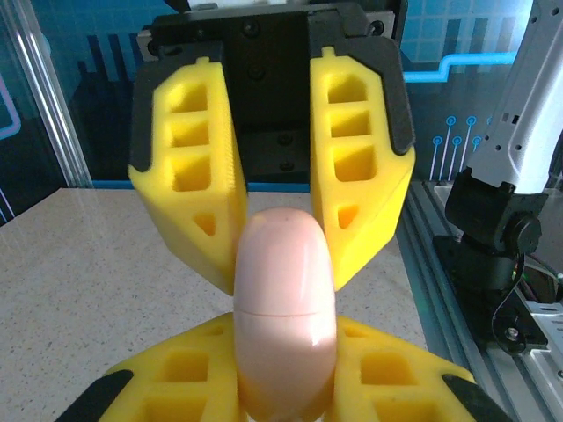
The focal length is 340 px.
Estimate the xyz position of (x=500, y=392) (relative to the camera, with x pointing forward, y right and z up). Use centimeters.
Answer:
(31.4, 20.3, -16.9)

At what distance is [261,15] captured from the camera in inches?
4.27

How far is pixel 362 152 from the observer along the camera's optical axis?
0.09 metres

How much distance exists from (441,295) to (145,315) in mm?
370

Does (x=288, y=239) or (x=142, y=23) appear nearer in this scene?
(x=288, y=239)

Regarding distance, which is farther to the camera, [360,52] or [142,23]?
[142,23]

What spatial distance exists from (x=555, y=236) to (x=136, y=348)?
2.030 ft

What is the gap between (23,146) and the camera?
67.0cm

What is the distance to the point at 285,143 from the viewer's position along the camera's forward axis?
0.475 feet

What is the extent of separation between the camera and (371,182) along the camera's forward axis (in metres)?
0.08

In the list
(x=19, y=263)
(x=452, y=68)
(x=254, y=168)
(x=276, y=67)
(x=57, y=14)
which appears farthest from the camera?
(x=57, y=14)

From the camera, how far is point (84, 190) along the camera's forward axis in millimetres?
747

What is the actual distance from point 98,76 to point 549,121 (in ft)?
2.46

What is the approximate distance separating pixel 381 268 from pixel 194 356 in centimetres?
43.5

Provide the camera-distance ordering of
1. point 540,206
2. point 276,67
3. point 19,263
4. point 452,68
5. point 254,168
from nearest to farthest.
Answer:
point 276,67 → point 254,168 → point 540,206 → point 19,263 → point 452,68

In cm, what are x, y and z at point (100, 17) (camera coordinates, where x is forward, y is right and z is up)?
(63.4, -33.8, 36.2)

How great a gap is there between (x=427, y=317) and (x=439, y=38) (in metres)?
0.47

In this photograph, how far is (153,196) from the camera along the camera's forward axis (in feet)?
0.28

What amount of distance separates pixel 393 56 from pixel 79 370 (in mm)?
411

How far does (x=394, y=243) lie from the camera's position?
520 millimetres

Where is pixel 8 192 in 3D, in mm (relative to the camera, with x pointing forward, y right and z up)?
(643, -519, 35)

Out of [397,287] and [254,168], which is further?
[397,287]

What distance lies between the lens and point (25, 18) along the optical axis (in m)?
0.63
